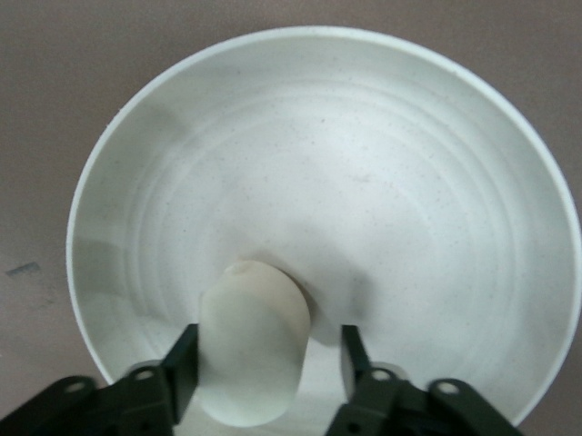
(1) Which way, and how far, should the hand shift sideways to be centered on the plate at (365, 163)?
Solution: Roughly 39 mm to the right for the plate at (365, 163).
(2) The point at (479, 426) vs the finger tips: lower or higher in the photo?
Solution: The point at (479, 426) is lower in the photo.
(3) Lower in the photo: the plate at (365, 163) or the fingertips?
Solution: The fingertips are lower in the photo.
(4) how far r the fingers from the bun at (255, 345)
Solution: I'd put it at 35 mm.
